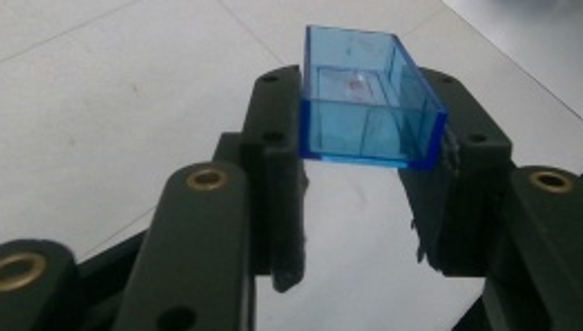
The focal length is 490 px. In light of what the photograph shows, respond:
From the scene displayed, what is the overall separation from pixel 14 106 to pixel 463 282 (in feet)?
0.626

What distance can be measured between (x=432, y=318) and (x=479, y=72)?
12.8 centimetres

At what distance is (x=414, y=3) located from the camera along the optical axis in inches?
10.13

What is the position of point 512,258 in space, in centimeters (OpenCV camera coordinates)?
(3.7, 1.5, 7.9)

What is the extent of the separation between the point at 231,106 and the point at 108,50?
0.060m

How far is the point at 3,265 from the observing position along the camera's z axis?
2.54 inches

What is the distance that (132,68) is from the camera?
8.41 inches

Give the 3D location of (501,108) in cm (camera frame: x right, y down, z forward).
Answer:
(10.3, -2.8, 23.1)

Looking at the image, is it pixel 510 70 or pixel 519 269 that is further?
pixel 510 70

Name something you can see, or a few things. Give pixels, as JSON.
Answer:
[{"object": "clear blue plastic stamp cap", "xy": [362, 97]}]

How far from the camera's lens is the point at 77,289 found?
6.7 cm

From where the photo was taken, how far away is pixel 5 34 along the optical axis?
21.3cm

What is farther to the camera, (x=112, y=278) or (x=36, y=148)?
(x=36, y=148)

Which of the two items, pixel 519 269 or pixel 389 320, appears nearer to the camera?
pixel 519 269

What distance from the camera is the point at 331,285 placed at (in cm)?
18.1

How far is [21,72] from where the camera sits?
0.205 meters

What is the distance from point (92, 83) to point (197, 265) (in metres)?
0.167

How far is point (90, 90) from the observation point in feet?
0.674
